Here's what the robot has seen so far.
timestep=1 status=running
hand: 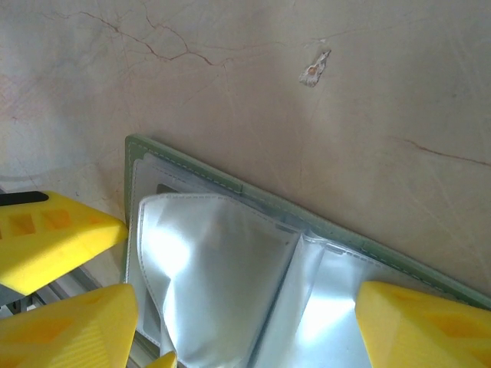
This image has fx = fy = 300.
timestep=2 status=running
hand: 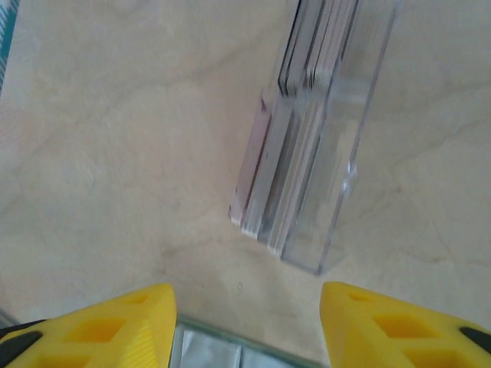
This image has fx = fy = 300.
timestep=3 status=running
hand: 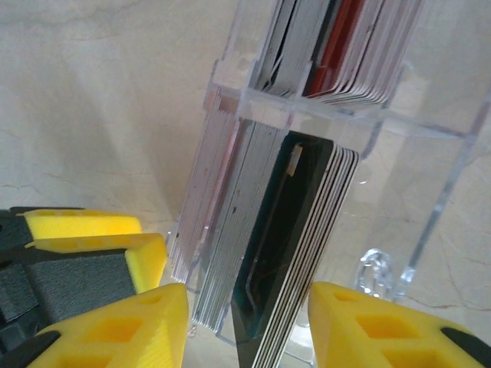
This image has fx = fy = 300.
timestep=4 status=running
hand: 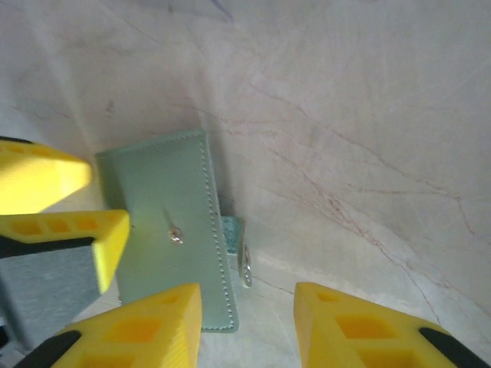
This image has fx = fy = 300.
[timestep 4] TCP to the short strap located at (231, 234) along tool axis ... 6.3 centimetres
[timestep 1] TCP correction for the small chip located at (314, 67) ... 2.0 centimetres right; 6.4 centimetres up
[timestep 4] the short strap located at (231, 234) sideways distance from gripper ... 0.7 centimetres left
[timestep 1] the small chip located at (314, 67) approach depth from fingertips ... 2.6 centimetres
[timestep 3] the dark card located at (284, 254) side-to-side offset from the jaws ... 1.2 centimetres right
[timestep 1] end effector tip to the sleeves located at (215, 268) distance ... 2.9 centimetres
